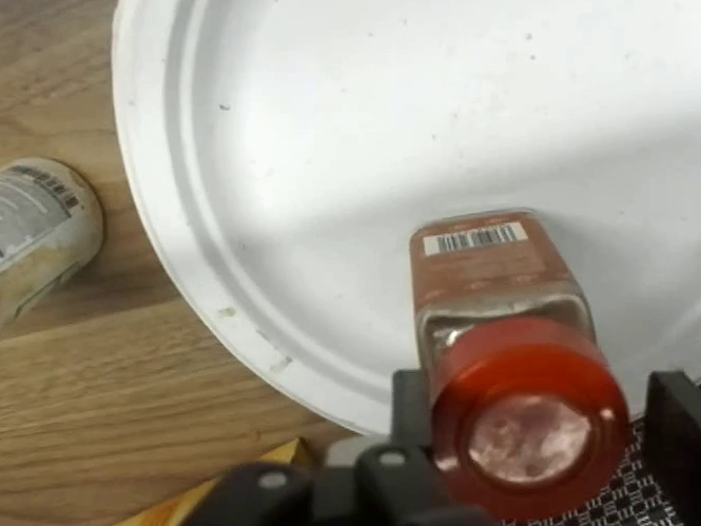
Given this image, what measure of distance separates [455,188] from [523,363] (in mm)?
117

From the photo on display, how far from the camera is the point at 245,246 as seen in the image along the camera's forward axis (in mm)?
265

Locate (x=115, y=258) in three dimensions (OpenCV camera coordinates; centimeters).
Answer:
(-8.4, -0.1, 28.4)

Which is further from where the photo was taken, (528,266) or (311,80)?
(311,80)

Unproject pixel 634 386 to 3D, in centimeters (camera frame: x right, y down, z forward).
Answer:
(9.5, 4.1, 25.1)

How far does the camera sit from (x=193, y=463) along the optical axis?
1.027ft

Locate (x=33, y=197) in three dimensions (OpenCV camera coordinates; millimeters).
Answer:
(-97, -20, 246)

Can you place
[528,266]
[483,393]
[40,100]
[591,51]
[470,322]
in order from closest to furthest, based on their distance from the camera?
[483,393] → [470,322] → [528,266] → [591,51] → [40,100]

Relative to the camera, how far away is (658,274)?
0.821ft

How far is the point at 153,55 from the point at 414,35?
0.255 feet

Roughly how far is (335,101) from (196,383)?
122 millimetres

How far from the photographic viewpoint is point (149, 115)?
24.3cm

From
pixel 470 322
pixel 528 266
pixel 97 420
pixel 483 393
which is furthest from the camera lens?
pixel 97 420

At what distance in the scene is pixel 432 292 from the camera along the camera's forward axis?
185 mm

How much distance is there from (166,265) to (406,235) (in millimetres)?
80

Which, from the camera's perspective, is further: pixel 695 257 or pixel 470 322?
pixel 695 257

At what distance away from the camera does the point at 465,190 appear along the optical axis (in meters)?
0.253

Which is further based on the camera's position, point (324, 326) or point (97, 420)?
point (97, 420)

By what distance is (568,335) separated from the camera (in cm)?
15.2

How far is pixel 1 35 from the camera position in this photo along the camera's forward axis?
26.2 cm

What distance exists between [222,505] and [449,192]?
0.534 ft

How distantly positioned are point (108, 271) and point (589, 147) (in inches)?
6.82

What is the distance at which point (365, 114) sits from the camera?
249 millimetres
